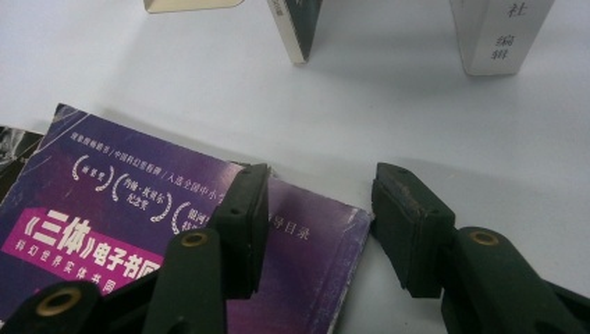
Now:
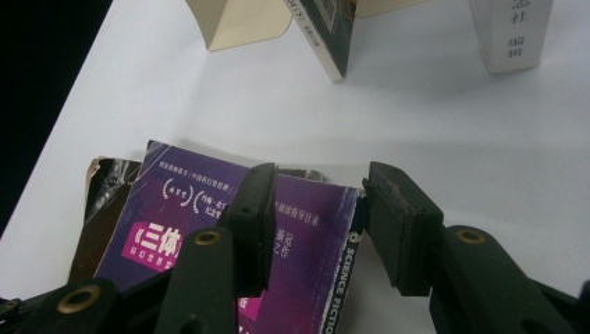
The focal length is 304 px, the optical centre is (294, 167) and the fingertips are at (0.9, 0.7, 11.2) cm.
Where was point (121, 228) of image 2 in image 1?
[5, 215]
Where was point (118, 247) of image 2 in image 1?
[0, 239]
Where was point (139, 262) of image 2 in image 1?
[28, 261]
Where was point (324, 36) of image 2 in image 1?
[290, 6]
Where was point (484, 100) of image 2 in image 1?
[460, 104]
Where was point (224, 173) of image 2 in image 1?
[157, 153]
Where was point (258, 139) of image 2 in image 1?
[200, 118]
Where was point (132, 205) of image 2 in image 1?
[26, 185]
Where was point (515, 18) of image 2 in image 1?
[513, 11]
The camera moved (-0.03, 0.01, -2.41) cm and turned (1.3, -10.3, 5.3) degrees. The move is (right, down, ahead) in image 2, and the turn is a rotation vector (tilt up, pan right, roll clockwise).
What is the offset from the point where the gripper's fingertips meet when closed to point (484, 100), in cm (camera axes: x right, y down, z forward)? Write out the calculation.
Same point in image 1: (460, 104)
Lens distortion: small
Corrected for the turn = (460, 104) rotated by (-1.3, 10.3, -5.3) degrees = (531, 84)
Disparity in x = 531 - 484 = 47 px
Pixels from centre = 531 - 294 = 237 px
Depth = (focal length · move right - pixels from centre · move ahead) / disparity = (304 · (-0.03) - 237 · (-2.41)) / 47 = (-9.12 - (-571.17)) / 47 = 562.05 / 47 = 12.0 cm
Right of the camera = (x - centre x) · depth / focal length = (484 - 294) · 12.0 / 304 = 7.5 cm
Down from the camera = (y - centre y) · depth / focal length = (100 - 167) · 12.0 / 304 = -2.6 cm
From the fingertips = (right, down, depth) - fingertips = (7.5, -2.6, 12.0) - (0.9, 0.7, 11.2) = (6.6, -3.3, 0.8) cm
Would closing now pinch that exact spot? no
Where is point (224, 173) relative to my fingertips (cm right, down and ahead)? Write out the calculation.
Same point in image 1: (157, 153)
Lens distortion: small
Corrected for the turn = (157, 153) rotated by (-1.3, 10.3, -5.3) degrees = (218, 170)
Disparity in x = 218 - 224 = -6 px, too small to triangulate
Depth ≈ 17.3 cm
Right of the camera = (x - centre x) · depth / focal length = (224 - 294) · 17.3 / 304 = -4.0 cm
Down from the camera = (y - centre y) · depth / focal length = (173 - 167) · 17.3 / 304 = 0.3 cm
From the fingertips = (right, down, depth) - fingertips = (-4.0, 0.3, 17.3) - (0.9, 0.7, 11.2) = (-4.9, -0.4, 6.1) cm
Would closing now pinch that exact spot? no
